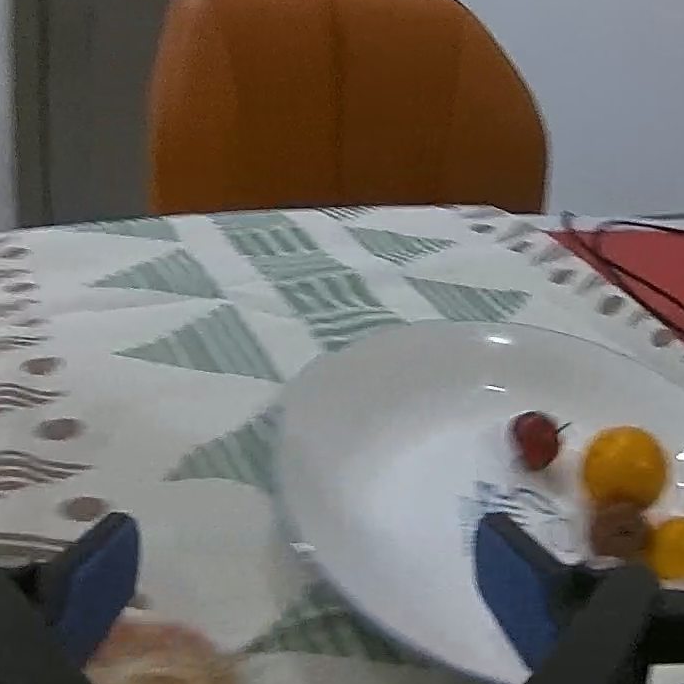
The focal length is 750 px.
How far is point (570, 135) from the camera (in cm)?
119.6
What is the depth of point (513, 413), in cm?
33.1
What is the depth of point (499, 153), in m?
0.808
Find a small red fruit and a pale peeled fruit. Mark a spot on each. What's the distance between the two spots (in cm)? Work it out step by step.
Small red fruit: at (536, 438), depth ≈ 30.1 cm
Pale peeled fruit: at (156, 671), depth ≈ 20.1 cm
Gap across the image ≈ 15.2 cm
Depth gap = 30.1 − 20.1 = 10.0 cm
Straight-line distance = √(gap across the image² + depth gap²) = √(15.2² + 10.0²) = 18.2 cm
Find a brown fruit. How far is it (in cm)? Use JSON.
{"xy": [617, 529], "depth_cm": 25.6}
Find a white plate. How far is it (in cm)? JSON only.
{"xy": [398, 400], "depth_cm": 31.5}
